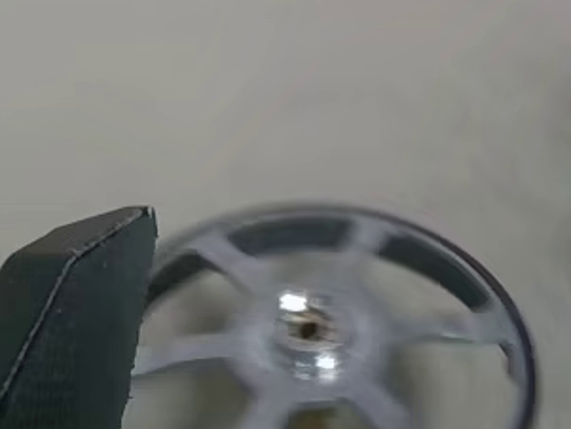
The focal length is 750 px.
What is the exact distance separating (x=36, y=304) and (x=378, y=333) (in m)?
0.087

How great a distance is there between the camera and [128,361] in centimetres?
9.2

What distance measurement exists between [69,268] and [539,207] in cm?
18.4

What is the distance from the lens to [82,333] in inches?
3.02

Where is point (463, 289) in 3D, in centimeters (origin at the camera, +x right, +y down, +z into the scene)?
(3.7, 1.6, 15.7)

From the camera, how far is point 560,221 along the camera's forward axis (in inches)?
8.96

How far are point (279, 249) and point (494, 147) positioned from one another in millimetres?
119

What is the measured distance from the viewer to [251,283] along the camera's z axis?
145mm

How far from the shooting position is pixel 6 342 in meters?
0.067

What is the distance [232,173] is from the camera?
201 millimetres

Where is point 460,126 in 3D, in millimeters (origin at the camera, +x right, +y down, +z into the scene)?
(59, -30, 249)

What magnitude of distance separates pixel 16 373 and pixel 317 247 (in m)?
0.097

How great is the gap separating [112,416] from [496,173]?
17.6 centimetres

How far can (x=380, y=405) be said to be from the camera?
135 mm

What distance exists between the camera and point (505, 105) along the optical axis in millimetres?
265

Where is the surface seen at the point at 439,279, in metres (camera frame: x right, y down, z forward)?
(0.033, 0.014, 0.158)

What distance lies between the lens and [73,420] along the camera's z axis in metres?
0.075
